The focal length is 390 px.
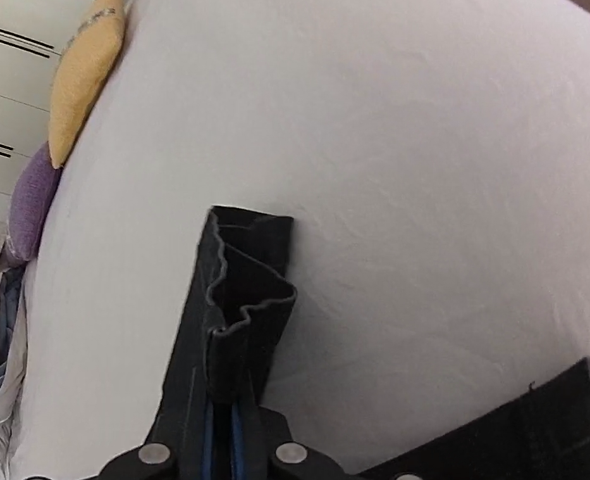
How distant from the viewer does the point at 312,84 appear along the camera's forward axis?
211 millimetres

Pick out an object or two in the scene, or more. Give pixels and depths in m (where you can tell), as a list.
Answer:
- pant leg (245,294): 0.144 m
- purple pillow (33,204): 0.892 m
- yellow pillow (84,78): 0.756 m
- pants (544,470)
- white sheet (437,153): 0.143 m

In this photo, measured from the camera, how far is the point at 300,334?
0.554ft

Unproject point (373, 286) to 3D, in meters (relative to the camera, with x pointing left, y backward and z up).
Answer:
(-0.031, -0.150, -0.018)

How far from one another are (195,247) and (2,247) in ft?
3.967

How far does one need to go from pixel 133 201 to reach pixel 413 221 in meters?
0.330

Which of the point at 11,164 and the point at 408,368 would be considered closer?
the point at 408,368

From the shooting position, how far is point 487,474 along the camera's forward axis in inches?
3.50

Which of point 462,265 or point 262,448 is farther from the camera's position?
point 462,265

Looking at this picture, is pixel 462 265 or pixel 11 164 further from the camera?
pixel 11 164

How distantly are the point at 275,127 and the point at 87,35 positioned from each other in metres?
0.812

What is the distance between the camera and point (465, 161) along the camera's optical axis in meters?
0.133

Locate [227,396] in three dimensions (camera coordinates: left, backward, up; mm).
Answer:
(18, -99, -43)

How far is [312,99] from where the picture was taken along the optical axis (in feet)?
0.680

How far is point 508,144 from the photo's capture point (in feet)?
0.398

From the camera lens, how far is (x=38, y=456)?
0.516 metres

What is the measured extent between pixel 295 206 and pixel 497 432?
13.9 cm

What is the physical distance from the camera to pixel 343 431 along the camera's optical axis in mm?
137
